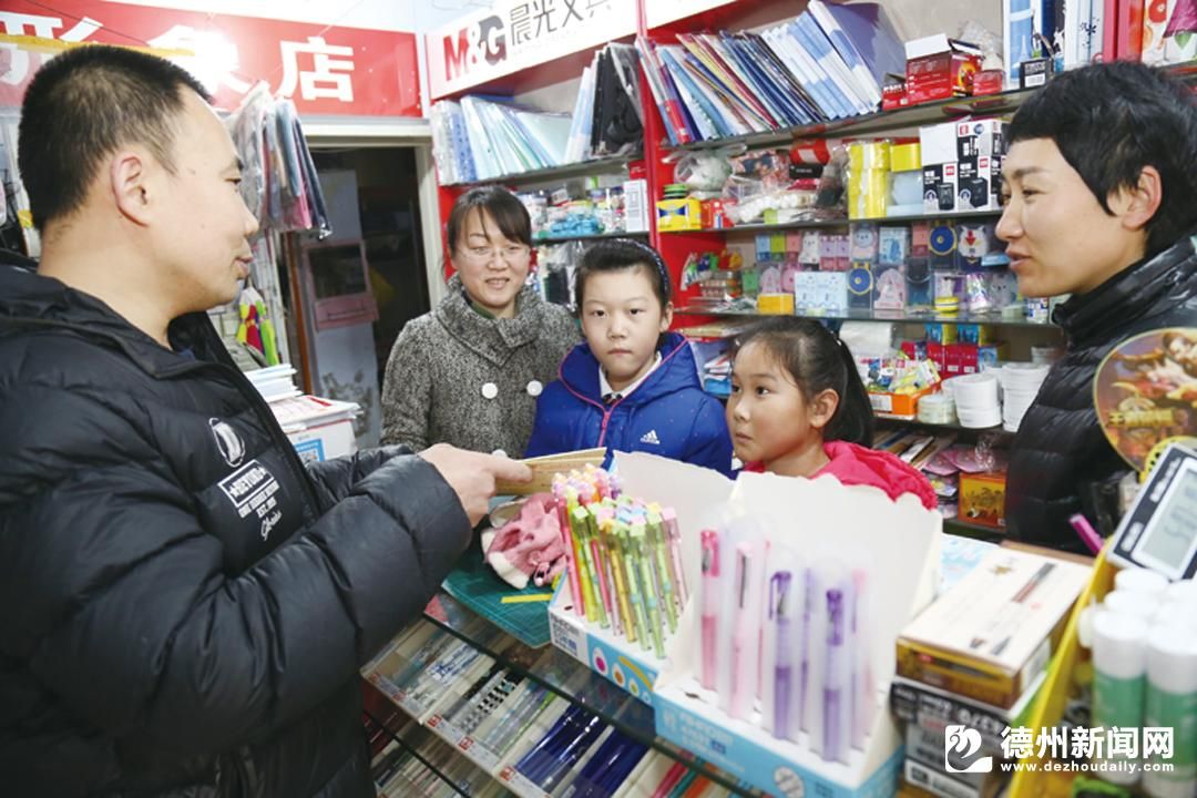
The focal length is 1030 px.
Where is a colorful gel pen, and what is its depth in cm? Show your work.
Location: (862, 665)
Endpoints: (859, 570), (862, 749)
Apparent span = √((862 − 859)² + (749 − 570)²) = 179 px
Real span ≈ 12.8 cm
Distance from the camera = focal length × real span / apparent span = 1030 × 12.8 / 179 = 73.7 cm
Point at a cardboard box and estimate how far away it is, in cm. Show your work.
Location: (992, 627)
Endpoints: (916, 679), (1086, 568)
Apparent span = √((1086 − 916)² + (679 − 568)²) = 203 px
Real span ≈ 14.5 cm
Distance from the camera = focal length × real span / apparent span = 1030 × 14.5 / 203 = 73.6 cm
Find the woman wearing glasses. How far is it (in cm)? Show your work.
Location: (478, 340)
Endpoints: (451, 442), (513, 196)
Apparent span = √((513 − 451)² + (442 − 196)²) = 254 px
Real span ≈ 47.1 cm
Distance from the camera = focal length × real span / apparent span = 1030 × 47.1 / 254 = 191.0 cm
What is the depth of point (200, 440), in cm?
84.3
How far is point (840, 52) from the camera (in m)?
2.301
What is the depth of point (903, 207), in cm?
230.7
